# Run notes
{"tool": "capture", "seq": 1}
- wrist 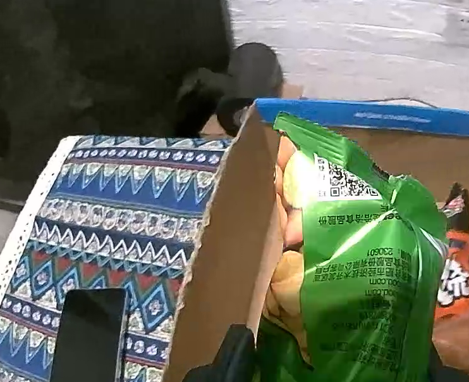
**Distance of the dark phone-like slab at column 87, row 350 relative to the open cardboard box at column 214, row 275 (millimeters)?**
It's about 172 millimetres.

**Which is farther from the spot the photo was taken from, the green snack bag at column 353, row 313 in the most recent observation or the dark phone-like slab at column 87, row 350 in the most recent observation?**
Farther: the dark phone-like slab

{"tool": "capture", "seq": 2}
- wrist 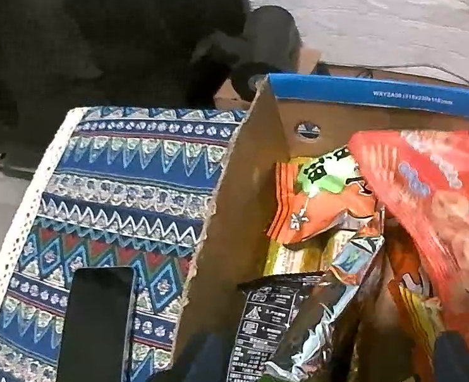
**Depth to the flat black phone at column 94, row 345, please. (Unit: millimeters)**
316 millimetres.

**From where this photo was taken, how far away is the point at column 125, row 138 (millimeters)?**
About 423 millimetres from the camera.

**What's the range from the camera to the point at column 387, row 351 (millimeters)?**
It's about 221 millimetres away.

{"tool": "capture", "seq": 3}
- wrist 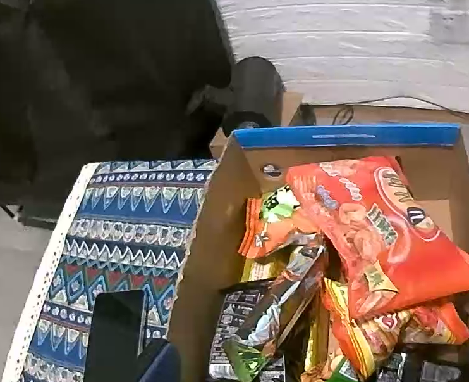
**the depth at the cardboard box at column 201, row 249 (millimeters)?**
Somewhere near 323 millimetres.

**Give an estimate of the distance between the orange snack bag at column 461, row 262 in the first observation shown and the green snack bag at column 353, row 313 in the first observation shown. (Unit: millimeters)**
197 millimetres or so.

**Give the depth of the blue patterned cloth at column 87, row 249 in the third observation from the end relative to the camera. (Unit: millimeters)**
The depth is 391 millimetres.

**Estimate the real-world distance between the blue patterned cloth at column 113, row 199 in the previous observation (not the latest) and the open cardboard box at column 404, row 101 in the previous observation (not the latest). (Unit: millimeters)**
295 millimetres

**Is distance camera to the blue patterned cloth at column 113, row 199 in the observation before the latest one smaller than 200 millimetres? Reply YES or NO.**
NO.

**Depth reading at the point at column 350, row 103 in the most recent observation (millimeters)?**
1015 millimetres.

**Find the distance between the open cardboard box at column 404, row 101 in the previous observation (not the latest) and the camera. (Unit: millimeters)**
262 millimetres or so.

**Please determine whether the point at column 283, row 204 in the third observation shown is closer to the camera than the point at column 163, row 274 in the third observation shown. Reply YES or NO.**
YES.

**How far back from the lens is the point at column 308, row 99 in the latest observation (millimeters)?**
Roughly 1047 millimetres.

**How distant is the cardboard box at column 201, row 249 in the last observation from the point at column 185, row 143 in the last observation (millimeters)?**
I'd say 562 millimetres.

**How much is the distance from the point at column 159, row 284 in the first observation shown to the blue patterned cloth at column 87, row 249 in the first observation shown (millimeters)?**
About 99 millimetres.

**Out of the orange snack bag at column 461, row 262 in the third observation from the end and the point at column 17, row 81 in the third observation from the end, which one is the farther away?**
It would be the point at column 17, row 81 in the third observation from the end.

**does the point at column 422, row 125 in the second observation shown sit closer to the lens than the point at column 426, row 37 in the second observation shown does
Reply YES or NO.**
YES.

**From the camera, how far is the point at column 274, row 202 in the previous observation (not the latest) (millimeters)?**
Approximately 319 millimetres.

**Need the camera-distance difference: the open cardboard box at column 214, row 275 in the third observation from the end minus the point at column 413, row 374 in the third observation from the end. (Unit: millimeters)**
Just about 166 millimetres.

